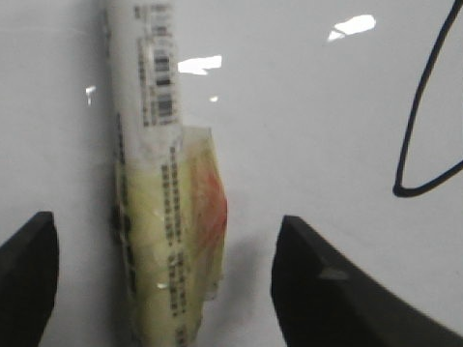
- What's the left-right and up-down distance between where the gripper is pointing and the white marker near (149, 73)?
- Left 0.1 inches, up 1.7 inches
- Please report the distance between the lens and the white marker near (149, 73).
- 4.0 inches
